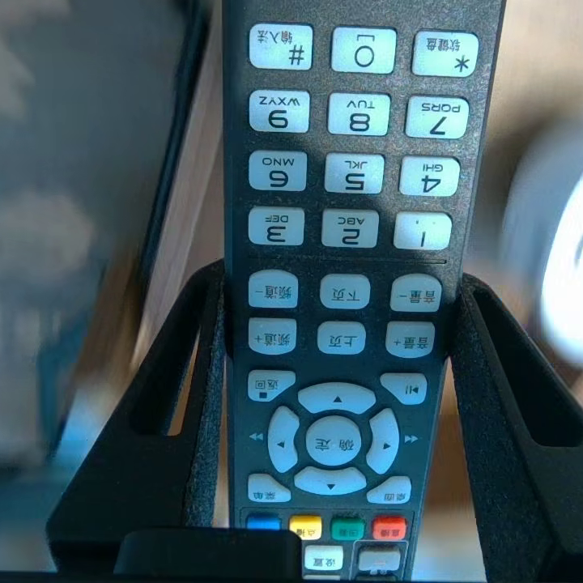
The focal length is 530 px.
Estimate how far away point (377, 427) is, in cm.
12.6
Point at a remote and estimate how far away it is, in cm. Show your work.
Location: (314, 446)
Edge pixels: (227, 289), (457, 289)
Size in pixels = 457 - 227 = 230 px
Real size: about 5.1 cm
Distance from the camera = focal length * real size / size in pixels = 530 * 5.1 / 230 = 11.8 cm
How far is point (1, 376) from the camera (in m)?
0.877
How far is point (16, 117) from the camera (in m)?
0.708
